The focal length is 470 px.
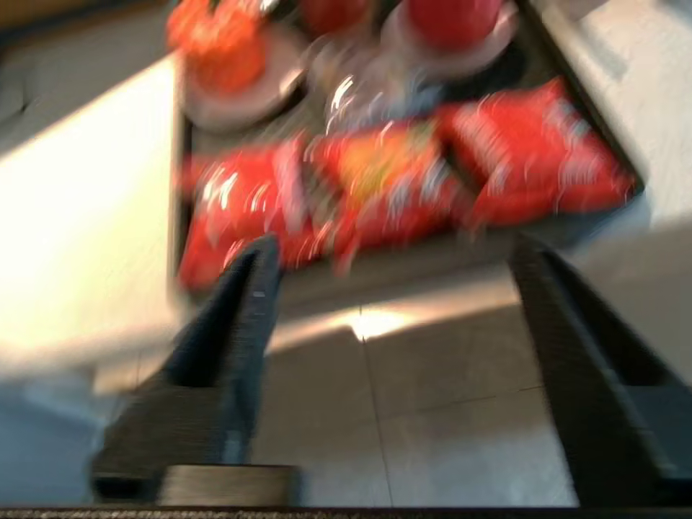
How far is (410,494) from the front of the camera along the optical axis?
98.2cm

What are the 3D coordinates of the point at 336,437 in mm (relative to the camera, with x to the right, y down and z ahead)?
(-22, 408, 1067)

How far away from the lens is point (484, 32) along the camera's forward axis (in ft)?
1.135

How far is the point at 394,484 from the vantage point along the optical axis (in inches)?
39.27

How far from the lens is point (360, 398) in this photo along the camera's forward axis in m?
1.102

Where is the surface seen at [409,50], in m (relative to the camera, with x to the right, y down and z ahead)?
(0.050, -0.164, 0.366)

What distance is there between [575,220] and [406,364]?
88.4cm

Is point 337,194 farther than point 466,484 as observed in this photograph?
No

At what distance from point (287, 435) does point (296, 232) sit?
0.906 metres

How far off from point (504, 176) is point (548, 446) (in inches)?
35.77

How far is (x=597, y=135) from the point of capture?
31.7 centimetres

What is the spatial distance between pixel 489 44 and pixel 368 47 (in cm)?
9.9

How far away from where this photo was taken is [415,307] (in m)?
0.296

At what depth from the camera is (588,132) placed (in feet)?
1.045

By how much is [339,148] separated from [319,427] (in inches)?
35.39

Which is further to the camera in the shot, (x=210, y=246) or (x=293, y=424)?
(x=293, y=424)

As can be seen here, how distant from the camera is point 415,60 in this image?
36.3 cm

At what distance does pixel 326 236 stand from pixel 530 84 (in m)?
0.202

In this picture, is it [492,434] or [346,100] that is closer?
[346,100]

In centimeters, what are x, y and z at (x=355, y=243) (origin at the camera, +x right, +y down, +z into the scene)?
(0.5, -1.0, 28.8)

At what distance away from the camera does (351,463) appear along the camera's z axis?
3.393 feet
